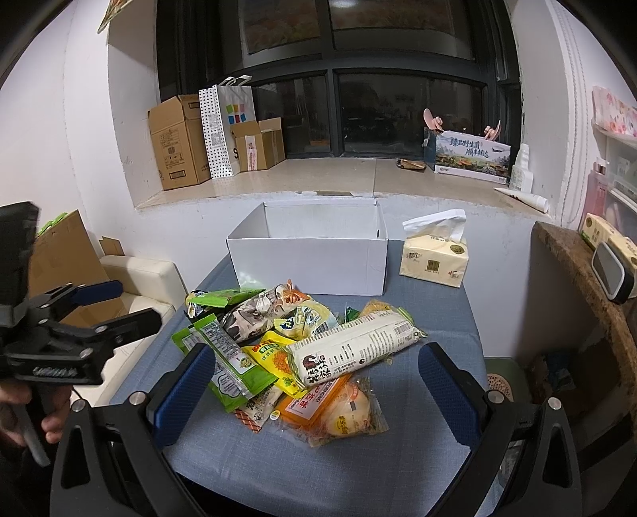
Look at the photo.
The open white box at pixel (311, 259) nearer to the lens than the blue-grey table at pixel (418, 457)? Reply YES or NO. NO
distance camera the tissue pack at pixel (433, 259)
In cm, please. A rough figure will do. 43
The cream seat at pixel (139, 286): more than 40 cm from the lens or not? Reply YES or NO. YES
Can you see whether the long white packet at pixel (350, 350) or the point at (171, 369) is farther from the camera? point at (171, 369)
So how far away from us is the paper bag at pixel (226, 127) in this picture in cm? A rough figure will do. 80
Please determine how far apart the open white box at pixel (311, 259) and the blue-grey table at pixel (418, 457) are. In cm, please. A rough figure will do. 35
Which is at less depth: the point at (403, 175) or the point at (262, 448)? point at (262, 448)
